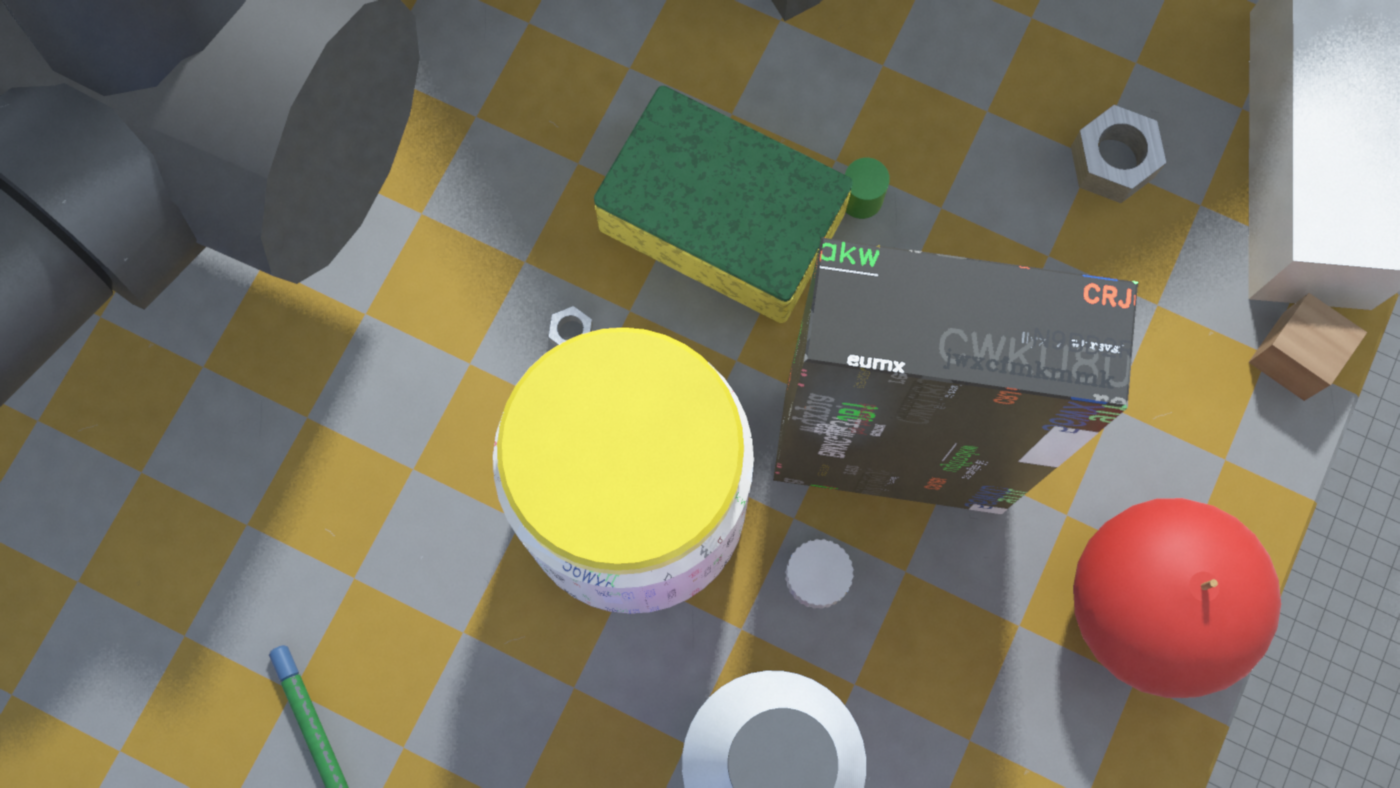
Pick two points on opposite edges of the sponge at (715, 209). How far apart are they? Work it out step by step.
Real size ≈ 6.3 cm
Opposite edges: (684, 273), (756, 131)
Size in pixels = √((756 - 684)² + (273 - 131)²) = 159 px
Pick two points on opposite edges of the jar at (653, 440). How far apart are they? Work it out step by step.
Real size ≈ 8.7 cm
Opposite edges: (535, 559), (719, 375)
Size in pixels = √((719 - 535)² + (559 - 375)²) = 260 px
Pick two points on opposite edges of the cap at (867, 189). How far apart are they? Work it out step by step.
Real size ≈ 2.4 cm
Opposite edges: (867, 157), (867, 217)
Size in pixels = 217 - 157 = 60 px
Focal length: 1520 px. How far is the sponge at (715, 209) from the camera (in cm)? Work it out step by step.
Distance = focal length × real size / size in pixels = 1520 × 6.3 / 159 = 60.2 cm
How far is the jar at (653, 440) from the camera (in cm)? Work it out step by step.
Distance = focal length × real size / size in pixels = 1520 × 8.7 / 260 = 50.9 cm
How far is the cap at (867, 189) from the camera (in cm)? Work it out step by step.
Distance = focal length × real size / size in pixels = 1520 × 2.4 / 60 = 60.8 cm
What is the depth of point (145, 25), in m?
0.450
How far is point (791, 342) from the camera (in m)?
0.618
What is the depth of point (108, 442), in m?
0.608
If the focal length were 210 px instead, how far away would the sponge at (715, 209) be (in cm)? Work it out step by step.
Distance = focal length × real size / size in pixels = 210 × 6.3 / 159 = 8.3 cm
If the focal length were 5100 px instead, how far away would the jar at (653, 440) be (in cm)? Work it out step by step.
Distance = focal length × real size / size in pixels = 5100 × 8.7 / 260 = 170.7 cm
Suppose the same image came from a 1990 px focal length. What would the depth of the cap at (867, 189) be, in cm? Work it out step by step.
Distance = focal length × real size / size in pixels = 1990 × 2.4 / 60 = 79.6 cm
